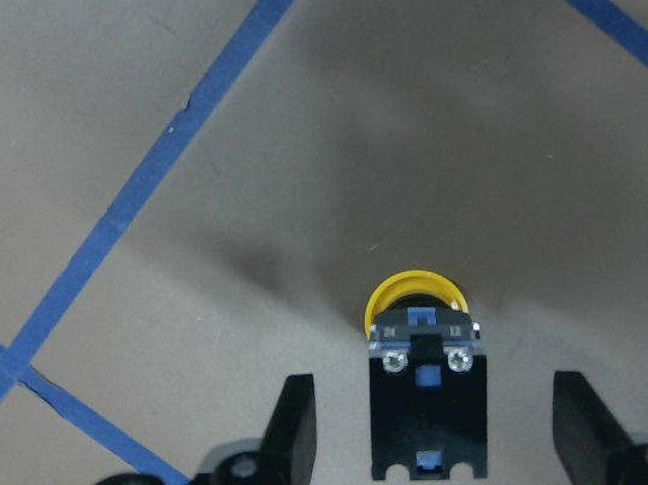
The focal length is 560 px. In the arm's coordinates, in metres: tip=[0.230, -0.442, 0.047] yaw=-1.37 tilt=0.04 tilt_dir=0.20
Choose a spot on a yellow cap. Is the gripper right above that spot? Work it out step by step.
Yellow cap: at (407, 283)
Going straight down, the gripper lands at: (432, 398)
Gap right in the picture ~ -0.005 m
Gap up in the picture ~ 0.022 m
Picture right, in the arm's axes = (cos(yaw), sin(yaw)) = (cos(-1.37), sin(-1.37)) = (0.199, -0.980)
Picture up, in the arm's axes = (-sin(yaw), cos(yaw)) = (0.980, 0.199)
Move = gap right * picture right + gap up * picture up = -0.005 * (0.199, -0.980) + 0.022 * (0.980, 0.199) = (0.021, 0.009) m
New position = tip + move = (0.230, -0.442) + (0.021, 0.009) = (0.251, -0.433) m
Length of the move = sqrt(0.021**2 + 0.009**2) = 0.023 m
Lined up (within 0.02 m)? 0.023 >= 0.02, so no
